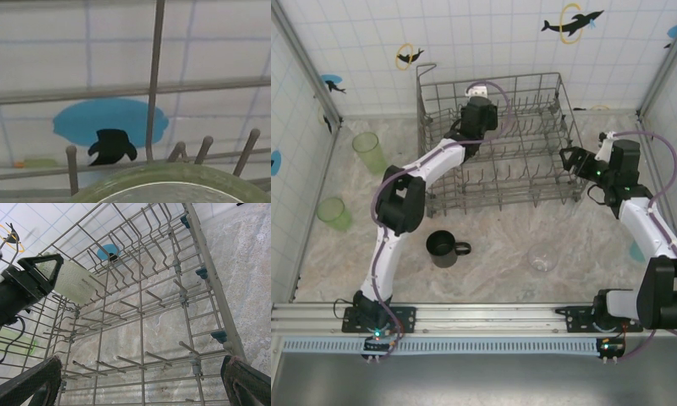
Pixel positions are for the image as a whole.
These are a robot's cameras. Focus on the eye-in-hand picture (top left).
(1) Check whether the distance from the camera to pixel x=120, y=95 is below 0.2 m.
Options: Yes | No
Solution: No
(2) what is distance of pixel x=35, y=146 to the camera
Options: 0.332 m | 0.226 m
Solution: 0.332 m
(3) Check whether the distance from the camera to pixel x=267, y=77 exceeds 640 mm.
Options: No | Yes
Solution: No
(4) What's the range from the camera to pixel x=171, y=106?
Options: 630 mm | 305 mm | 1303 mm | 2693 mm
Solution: 305 mm
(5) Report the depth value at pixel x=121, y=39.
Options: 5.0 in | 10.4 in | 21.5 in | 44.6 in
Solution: 10.4 in
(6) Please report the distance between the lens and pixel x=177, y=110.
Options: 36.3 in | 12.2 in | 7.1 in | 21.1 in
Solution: 12.2 in
